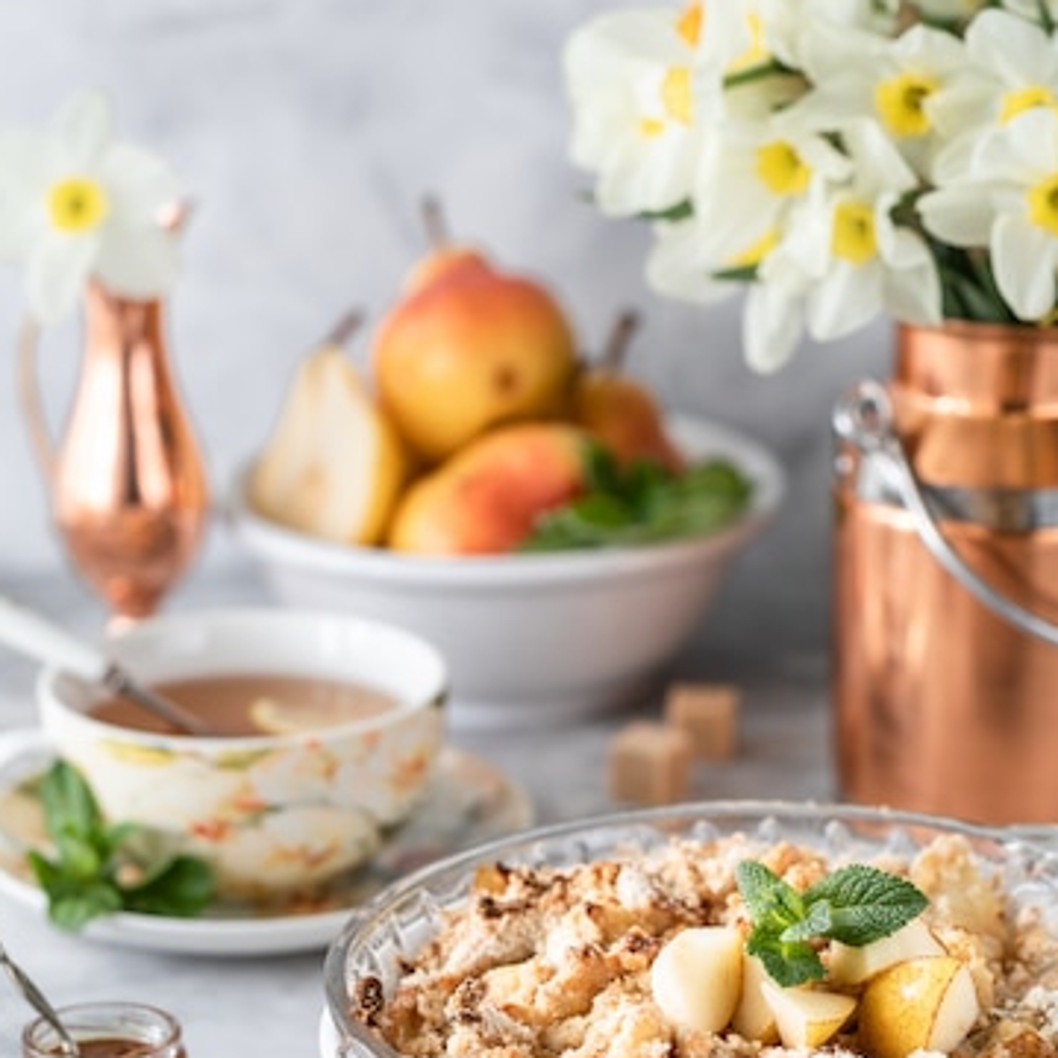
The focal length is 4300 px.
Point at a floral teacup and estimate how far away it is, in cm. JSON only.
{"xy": [271, 768], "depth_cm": 124.1}
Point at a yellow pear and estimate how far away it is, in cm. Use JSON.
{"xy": [471, 351], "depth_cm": 142.8}
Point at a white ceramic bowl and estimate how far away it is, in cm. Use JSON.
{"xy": [530, 598], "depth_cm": 139.3}
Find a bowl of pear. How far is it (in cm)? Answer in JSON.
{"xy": [501, 498], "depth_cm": 140.8}
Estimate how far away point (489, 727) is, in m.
1.44
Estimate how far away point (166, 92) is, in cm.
152.3
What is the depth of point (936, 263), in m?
1.25
